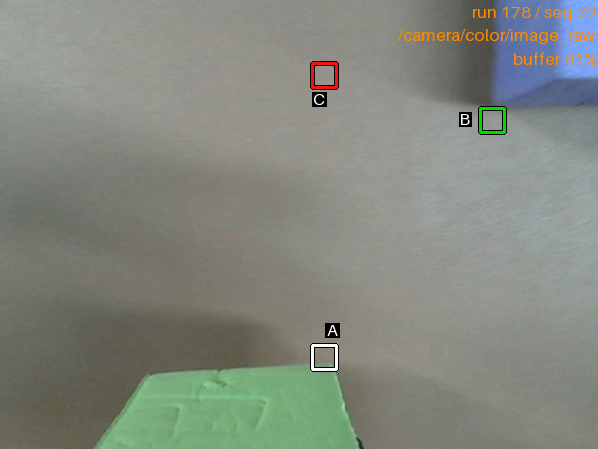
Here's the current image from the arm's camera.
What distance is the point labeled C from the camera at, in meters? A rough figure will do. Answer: That's 0.21 m.
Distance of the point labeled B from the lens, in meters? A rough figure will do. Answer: It's 0.21 m away.
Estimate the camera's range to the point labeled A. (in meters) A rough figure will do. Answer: It's 0.22 m away.
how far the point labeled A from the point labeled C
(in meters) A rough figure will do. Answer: Just about 0.11 m.
